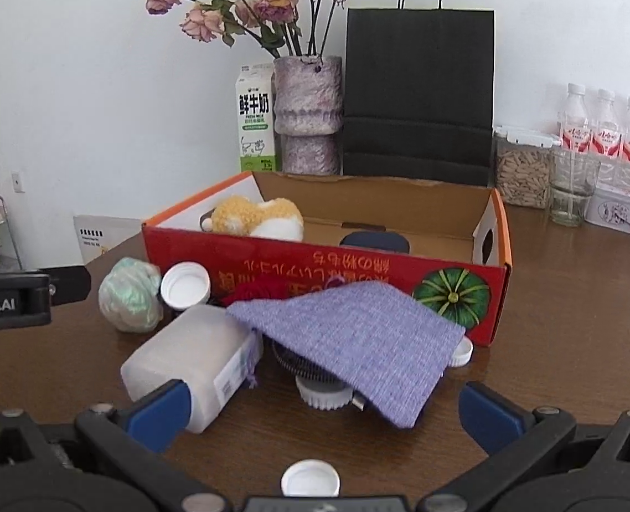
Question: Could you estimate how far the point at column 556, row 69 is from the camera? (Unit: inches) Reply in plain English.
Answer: Maybe 23.9 inches.

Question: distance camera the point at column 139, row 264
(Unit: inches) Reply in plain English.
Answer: The camera is 13.5 inches from the point at column 139, row 264.

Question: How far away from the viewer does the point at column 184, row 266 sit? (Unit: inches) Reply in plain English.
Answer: 13.2 inches or so.

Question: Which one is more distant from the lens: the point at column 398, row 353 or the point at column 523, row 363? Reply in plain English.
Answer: My answer is the point at column 523, row 363.

